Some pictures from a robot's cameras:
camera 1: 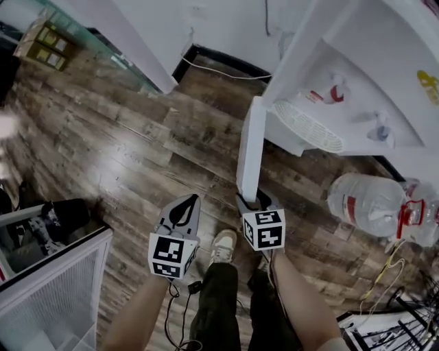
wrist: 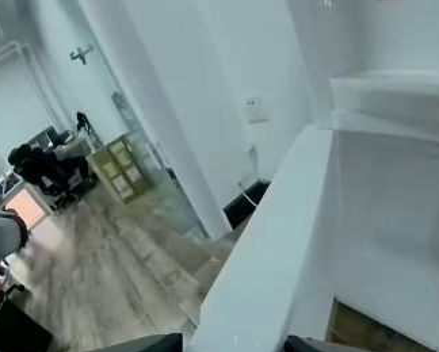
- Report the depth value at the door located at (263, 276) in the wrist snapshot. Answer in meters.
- 0.090 m
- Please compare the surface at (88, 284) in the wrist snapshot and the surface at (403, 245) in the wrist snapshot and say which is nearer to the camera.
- The surface at (403, 245) in the wrist snapshot
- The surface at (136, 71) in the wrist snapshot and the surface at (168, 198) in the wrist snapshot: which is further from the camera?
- The surface at (168, 198) in the wrist snapshot
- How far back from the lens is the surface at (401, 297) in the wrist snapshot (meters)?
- 0.231 m
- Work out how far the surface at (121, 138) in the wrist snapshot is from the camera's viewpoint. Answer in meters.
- 1.592 m
